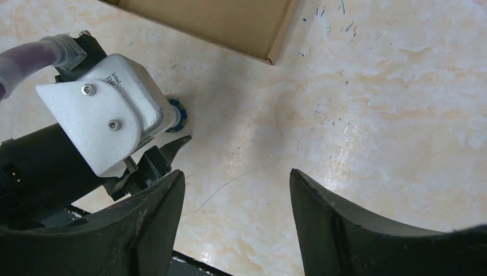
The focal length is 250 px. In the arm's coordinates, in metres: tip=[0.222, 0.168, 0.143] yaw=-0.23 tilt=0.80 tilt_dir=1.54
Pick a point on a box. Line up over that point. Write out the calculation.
Box: at (244, 25)
Spot straight below the gripper: (262, 147)
Error right in the image ≈ -0.019 m
Error up in the image ≈ 0.129 m
Image right, in the arm's axes = (cos(yaw), sin(yaw)) = (cos(-0.23), sin(-0.23)) = (0.974, -0.228)
Image up, in the arm's axes = (-sin(yaw), cos(yaw)) = (0.228, 0.974)
Move = error right · image right + error up · image up = -0.019 · (0.974, -0.228) + 0.129 · (0.228, 0.974) = (0.011, 0.130) m
Target = tip + move = (0.222, 0.168) + (0.011, 0.130) = (0.233, 0.298) m
Length of the move = √(0.011² + 0.130²) = 0.130 m
Lined up before the move (within 0.02 m)? 0.130 ≥ 0.02, so no
